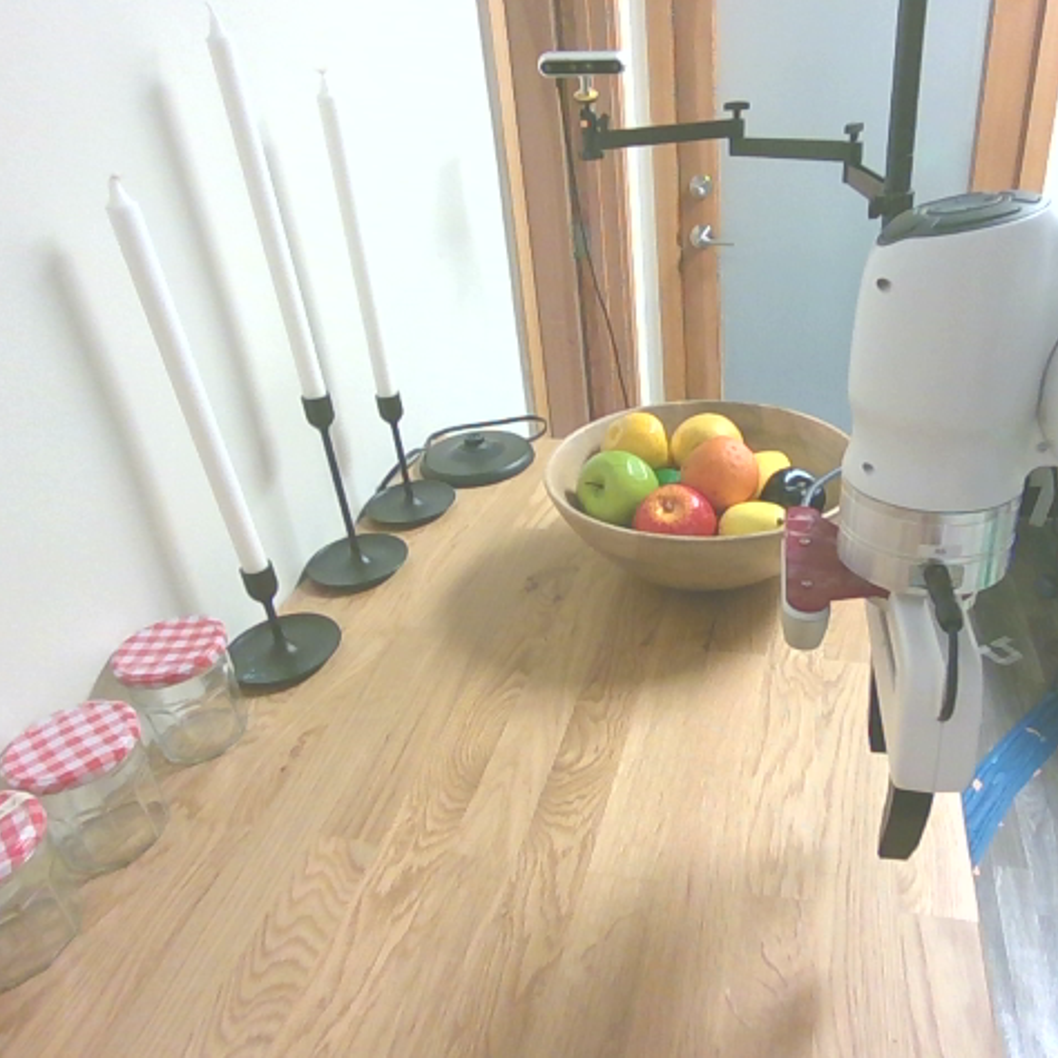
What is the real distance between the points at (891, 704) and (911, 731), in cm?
3.3
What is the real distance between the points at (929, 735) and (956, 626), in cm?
5.4
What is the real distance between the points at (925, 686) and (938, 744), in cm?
3.0
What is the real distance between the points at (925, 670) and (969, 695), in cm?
2.2
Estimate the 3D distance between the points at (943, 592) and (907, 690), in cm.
4.8
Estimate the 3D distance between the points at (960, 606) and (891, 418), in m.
0.099
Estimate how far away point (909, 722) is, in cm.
39.9
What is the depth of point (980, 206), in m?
0.376
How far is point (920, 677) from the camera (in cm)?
39.3
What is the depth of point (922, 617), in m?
0.417
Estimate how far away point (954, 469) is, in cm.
40.0
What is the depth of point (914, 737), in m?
0.401
